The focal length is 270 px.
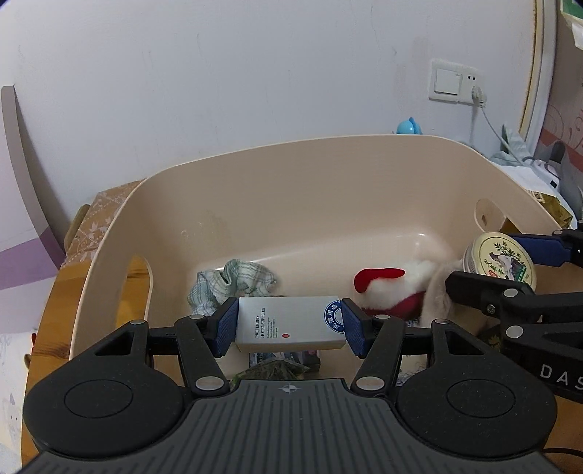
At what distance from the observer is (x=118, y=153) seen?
399 millimetres

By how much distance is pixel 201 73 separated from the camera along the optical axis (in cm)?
35.5

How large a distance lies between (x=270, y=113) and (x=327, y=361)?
389mm

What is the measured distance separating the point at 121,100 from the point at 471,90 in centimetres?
69.7

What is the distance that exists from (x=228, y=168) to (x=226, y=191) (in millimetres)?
21

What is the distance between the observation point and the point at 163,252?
0.700 feet

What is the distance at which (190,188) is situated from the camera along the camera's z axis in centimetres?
21.0

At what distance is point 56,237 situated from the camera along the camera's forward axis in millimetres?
419

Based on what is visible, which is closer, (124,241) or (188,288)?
(124,241)

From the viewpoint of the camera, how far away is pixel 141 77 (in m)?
0.329

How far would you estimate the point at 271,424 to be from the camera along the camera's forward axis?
0.047 metres

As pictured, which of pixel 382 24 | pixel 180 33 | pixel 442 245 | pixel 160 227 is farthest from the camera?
pixel 382 24

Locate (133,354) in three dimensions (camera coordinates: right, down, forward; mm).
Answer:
(-48, 35, 67)

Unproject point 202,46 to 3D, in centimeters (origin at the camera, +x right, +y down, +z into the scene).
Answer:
(-13.5, -29.1, 32.6)

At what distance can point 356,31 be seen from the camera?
13.88 inches

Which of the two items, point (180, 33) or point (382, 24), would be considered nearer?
point (180, 33)

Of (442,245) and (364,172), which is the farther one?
(442,245)

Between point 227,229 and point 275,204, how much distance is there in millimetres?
48

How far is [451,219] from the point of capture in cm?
24.6

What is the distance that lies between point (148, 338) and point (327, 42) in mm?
463

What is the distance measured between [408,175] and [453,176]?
0.154ft

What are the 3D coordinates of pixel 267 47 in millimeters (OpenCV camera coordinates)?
(-37, -296, 350)

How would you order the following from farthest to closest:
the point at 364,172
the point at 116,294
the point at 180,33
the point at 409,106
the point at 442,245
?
the point at 409,106 > the point at 180,33 > the point at 442,245 > the point at 364,172 > the point at 116,294
